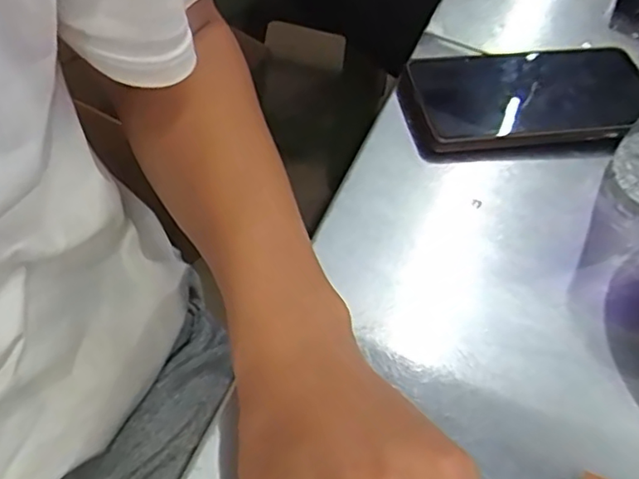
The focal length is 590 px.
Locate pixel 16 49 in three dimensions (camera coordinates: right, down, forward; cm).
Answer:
(-12.1, -7.6, 22.7)

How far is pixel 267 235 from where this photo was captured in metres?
0.28

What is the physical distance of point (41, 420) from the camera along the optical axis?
0.33 metres

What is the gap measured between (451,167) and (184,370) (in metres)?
0.23

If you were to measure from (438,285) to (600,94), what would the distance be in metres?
0.17

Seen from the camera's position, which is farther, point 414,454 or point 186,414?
point 186,414

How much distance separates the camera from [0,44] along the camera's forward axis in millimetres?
219

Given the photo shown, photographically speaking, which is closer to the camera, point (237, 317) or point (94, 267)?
point (237, 317)

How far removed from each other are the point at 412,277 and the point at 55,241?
8.70 inches

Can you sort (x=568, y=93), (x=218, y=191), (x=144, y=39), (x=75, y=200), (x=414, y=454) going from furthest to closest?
(x=568, y=93), (x=75, y=200), (x=218, y=191), (x=144, y=39), (x=414, y=454)

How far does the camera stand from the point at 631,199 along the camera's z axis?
0.38 meters

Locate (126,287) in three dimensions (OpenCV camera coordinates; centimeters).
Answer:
(-13.1, 3.3, 39.3)

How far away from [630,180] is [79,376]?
0.36m

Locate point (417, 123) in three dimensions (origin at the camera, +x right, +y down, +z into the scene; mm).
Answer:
(63, -76, 397)

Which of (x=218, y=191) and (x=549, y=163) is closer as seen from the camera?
(x=218, y=191)

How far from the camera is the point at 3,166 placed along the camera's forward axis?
24.1cm

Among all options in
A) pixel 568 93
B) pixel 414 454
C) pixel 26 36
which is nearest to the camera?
pixel 414 454

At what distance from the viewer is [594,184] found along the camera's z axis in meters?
0.39

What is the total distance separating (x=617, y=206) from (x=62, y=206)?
1.113ft

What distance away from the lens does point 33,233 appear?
307 mm

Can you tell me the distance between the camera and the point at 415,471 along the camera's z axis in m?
0.19

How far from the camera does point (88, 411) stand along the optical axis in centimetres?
34.9

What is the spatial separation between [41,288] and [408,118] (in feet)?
0.84
